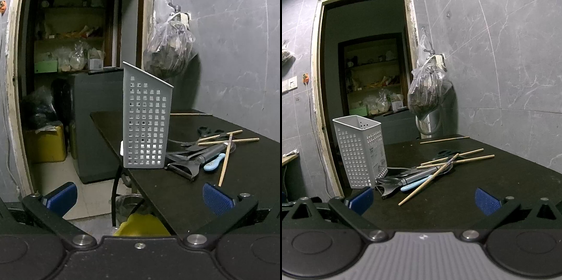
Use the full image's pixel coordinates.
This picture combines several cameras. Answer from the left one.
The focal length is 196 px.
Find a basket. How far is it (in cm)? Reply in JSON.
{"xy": [147, 124], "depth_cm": 31.4}
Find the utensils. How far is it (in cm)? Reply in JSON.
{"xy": [206, 154], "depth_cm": 36.7}
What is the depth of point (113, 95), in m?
1.394
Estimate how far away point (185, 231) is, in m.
0.199
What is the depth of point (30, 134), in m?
1.643
